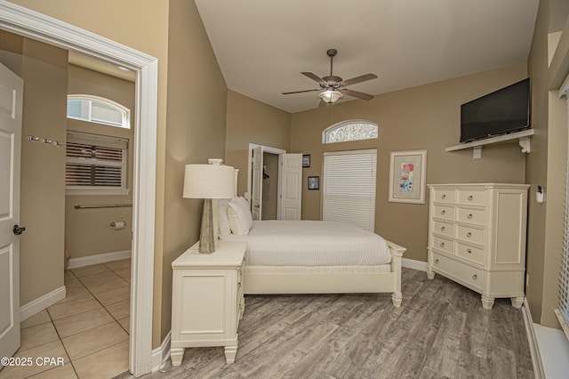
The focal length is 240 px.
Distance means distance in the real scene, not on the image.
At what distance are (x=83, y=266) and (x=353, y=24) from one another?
4.84 metres

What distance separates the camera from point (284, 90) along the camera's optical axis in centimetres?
429

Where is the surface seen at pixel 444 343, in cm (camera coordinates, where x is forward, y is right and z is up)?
(196, 133, -127)

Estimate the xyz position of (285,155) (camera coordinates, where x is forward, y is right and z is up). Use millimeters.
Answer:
(5289, 30, 763)

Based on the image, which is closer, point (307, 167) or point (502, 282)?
point (502, 282)

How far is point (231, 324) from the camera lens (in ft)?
5.44

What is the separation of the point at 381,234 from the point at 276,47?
3.43 meters

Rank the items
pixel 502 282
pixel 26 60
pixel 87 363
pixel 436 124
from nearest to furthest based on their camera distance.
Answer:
pixel 87 363 → pixel 26 60 → pixel 502 282 → pixel 436 124

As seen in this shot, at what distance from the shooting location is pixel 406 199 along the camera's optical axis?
3984 millimetres

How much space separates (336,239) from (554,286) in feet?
5.55

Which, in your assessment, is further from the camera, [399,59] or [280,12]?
[399,59]

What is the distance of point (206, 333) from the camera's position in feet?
5.39

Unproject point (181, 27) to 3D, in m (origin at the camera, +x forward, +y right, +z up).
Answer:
(1.91, -0.83, 1.31)

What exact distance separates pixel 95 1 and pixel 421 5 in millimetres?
2593

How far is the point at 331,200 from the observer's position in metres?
5.01

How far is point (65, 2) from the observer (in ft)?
4.24

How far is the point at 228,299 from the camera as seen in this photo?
5.41 feet

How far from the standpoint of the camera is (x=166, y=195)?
1697 mm

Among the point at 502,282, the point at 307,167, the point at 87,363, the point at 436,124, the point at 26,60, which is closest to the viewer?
the point at 87,363

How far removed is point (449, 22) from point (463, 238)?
93.1 inches

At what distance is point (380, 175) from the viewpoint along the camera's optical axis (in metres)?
4.32

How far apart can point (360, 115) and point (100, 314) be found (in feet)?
15.5

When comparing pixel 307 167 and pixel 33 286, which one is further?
pixel 307 167
